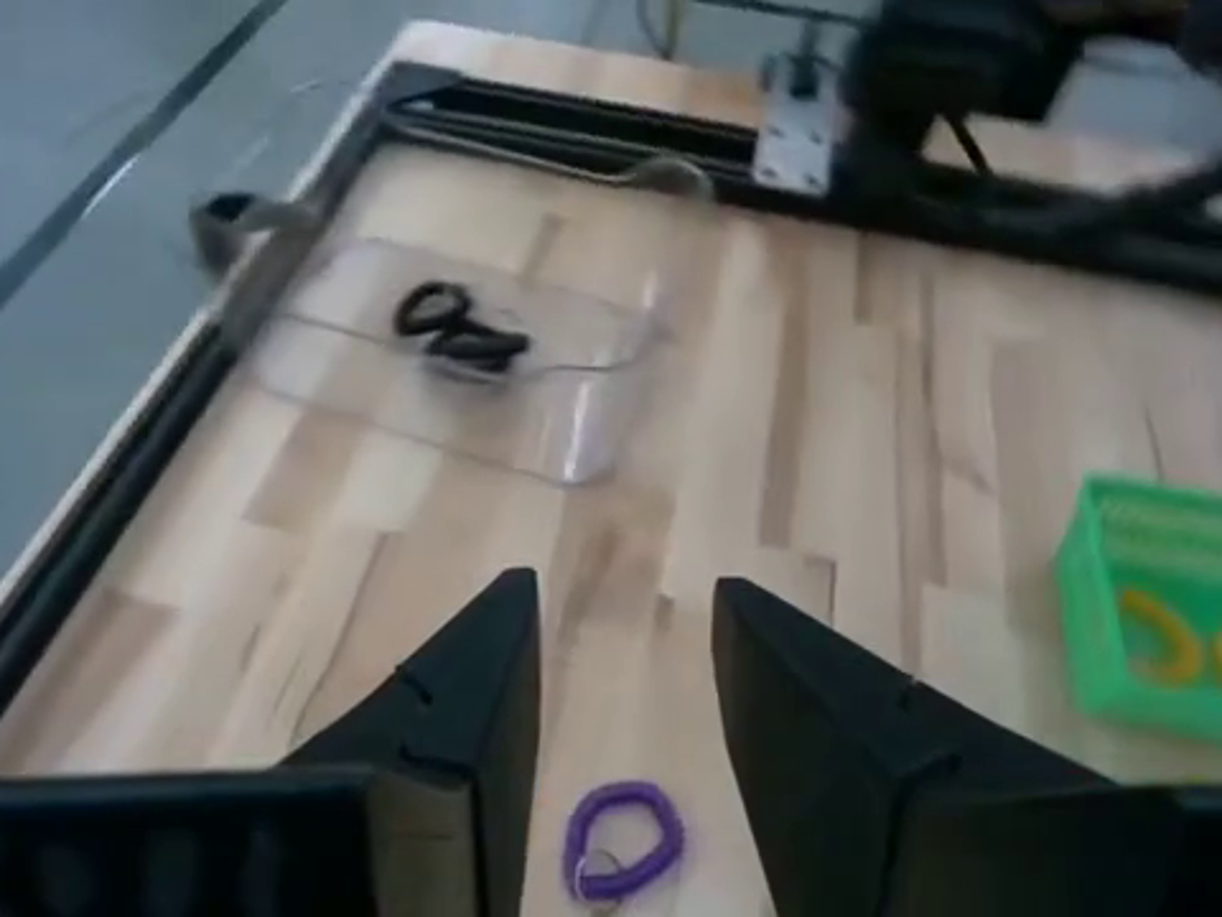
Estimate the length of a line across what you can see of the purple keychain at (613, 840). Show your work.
True size ≈ 4.9 cm
Edges: (566, 840), (683, 840)
Size in pixels = 683 − 566 = 117 px
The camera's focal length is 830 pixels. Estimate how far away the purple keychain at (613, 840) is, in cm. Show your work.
Distance from the camera = focal length × true size ÷ size in pixels = 830 × 4.9 ÷ 117 = 34.8 cm
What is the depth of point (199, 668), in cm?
38.2
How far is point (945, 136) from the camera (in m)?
0.64
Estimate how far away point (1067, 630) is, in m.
0.41
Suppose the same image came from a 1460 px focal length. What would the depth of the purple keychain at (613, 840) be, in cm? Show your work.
Distance from the camera = focal length × true size ÷ size in pixels = 1460 × 4.9 ÷ 117 = 61.1 cm
